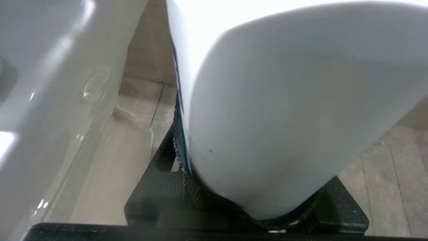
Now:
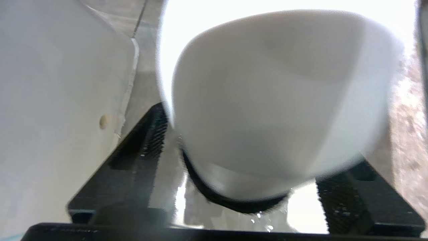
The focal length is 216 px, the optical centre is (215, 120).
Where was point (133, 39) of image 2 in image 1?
[150, 128]
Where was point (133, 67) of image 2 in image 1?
[150, 145]
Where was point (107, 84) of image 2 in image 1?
[139, 160]
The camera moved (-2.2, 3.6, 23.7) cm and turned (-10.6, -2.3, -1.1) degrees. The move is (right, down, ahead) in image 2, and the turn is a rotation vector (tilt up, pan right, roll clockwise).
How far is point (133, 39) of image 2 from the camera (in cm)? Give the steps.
Match in image 1: (150, 128)
Lens distortion: small
Corrected for the turn = (150, 128) rotated by (10.6, 2.3, 1.1) degrees = (159, 87)
Parallax in y = 87 − 39 = 48 px
Pixels from centre = 87 − 120 = -33 px
Depth = (focal length × move down − pixels from centre × move ahead) ÷ parallax = (216 × 3.6 − (-33) × 23.7) ÷ 48 = (777.6 − (-782.1)) ÷ 48 = 1559.7 ÷ 48 = 32.5 cm
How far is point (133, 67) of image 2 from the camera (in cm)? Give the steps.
Match in image 1: (150, 145)
Lens distortion: small
Corrected for the turn = (150, 145) rotated by (10.6, 2.3, 1.1) degrees = (160, 104)
Parallax in y = 104 − 67 = 37 px
Pixels from centre = 104 − 120 = -16 px
Depth = (focal length × move down − pixels from centre × move ahead) ÷ parallax = (216 × 3.6 − (-16) × 23.7) ÷ 37 = (777.6 − (-379.2)) ÷ 37 = 1156.8 ÷ 37 = 31.3 cm
